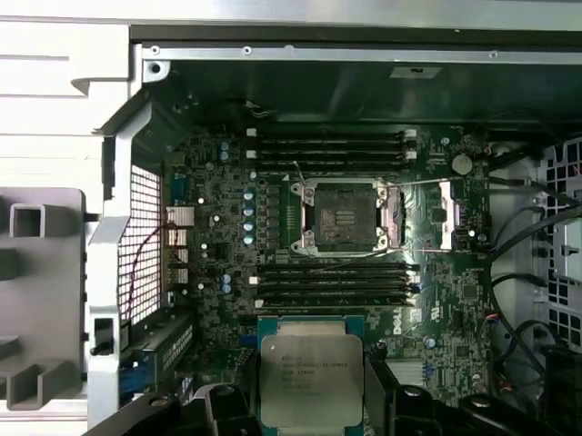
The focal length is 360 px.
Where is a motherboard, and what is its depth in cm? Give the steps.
Location: (362, 224)
Edge pixels: (171, 265), (483, 265)
Span in pixels = 483 - 171 = 312 px
Real span ≈ 29.8 cm
Distance from the camera = focal length * real span / span in pixels = 360 * 29.8 / 312 = 34.4 cm
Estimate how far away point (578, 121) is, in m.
0.337
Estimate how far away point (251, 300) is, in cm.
34.3
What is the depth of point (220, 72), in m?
0.235
